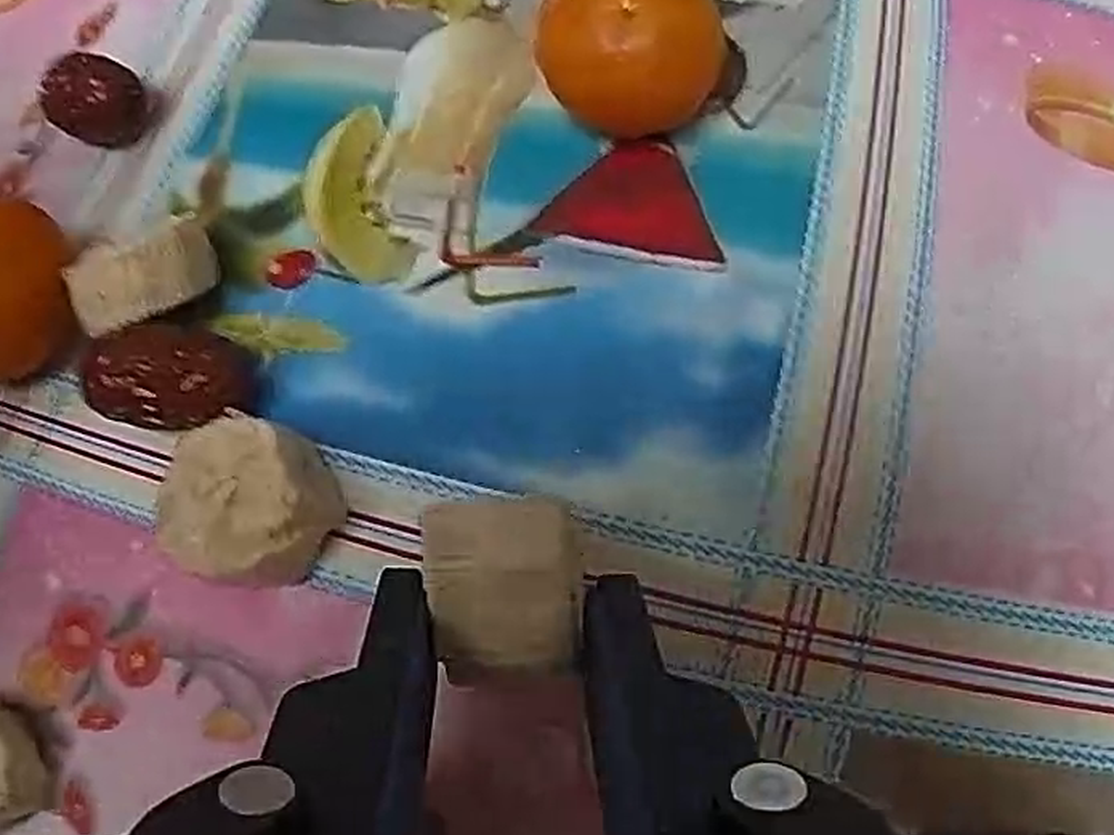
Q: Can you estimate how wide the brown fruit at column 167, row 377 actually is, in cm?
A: 1.7 cm.
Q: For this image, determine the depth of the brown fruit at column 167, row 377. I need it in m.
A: 0.154 m.
